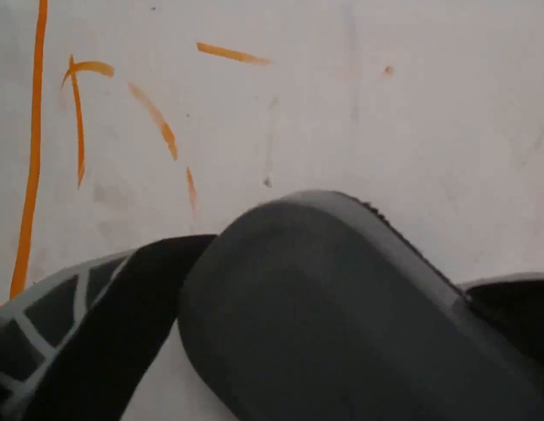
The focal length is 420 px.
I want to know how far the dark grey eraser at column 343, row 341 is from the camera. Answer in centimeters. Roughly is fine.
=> around 9cm
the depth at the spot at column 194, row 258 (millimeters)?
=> around 107mm
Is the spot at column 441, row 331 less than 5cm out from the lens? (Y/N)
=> N
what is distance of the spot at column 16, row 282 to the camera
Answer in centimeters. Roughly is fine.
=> around 16cm
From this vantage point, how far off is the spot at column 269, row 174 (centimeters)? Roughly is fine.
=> around 12cm
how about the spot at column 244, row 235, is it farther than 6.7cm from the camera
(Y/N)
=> Y
